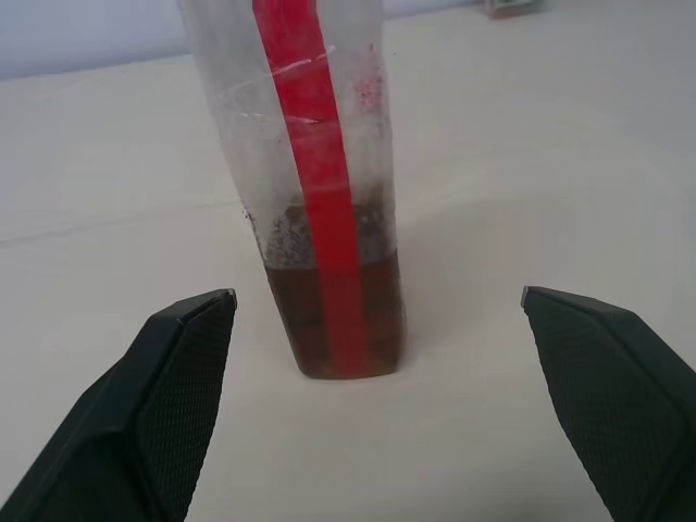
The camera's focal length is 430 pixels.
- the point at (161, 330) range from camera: 7.3cm
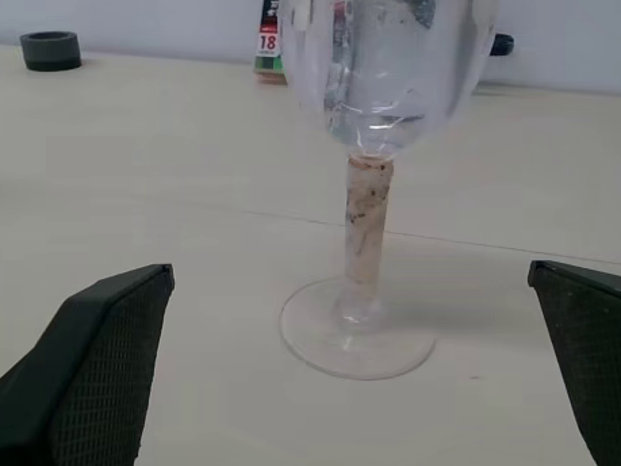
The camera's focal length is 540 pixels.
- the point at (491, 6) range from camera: 17.7cm
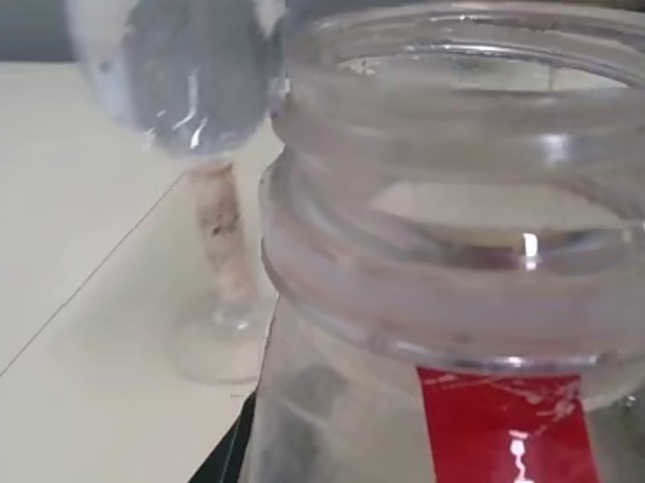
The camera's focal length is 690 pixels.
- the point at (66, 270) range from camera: 38.0cm
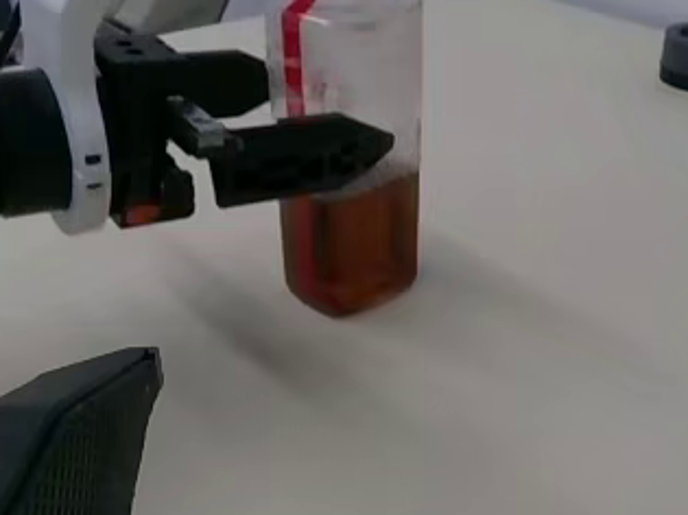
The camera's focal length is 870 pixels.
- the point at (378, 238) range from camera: 36.6cm
